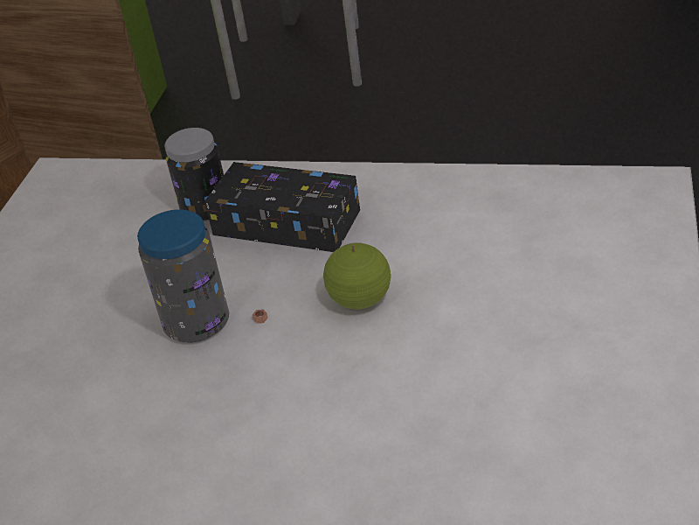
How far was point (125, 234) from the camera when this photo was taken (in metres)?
1.435

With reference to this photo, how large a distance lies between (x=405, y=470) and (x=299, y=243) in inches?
16.00

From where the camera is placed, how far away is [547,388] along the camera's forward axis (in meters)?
1.124

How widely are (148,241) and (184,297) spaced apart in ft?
0.263

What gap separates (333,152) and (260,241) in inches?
59.18

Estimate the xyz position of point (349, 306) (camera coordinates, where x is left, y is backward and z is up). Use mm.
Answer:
(1, -1233, -53)

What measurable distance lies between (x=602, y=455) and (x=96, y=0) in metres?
1.547

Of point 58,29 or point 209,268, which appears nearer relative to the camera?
point 209,268

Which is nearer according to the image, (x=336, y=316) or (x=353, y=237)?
(x=336, y=316)

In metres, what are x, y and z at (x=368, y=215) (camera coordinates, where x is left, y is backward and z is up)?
(-0.026, -1.404, 0.065)

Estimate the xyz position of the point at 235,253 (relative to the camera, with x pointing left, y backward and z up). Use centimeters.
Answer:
(15.4, -137.3, 1.2)

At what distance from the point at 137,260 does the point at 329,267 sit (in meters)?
0.309

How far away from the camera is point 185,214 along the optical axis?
119.9 cm

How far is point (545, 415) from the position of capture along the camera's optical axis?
1095 millimetres

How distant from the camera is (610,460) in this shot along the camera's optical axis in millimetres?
1040

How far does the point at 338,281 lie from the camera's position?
1.215 m

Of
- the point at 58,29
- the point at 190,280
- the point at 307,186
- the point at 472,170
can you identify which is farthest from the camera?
the point at 58,29

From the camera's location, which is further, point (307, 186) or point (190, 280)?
point (307, 186)

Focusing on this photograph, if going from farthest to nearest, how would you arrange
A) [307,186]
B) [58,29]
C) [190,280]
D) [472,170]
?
[58,29] > [472,170] > [307,186] > [190,280]

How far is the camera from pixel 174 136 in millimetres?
1400

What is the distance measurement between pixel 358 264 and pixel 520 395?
245mm

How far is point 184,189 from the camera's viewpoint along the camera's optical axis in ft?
4.594

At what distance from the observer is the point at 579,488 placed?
3.339 feet
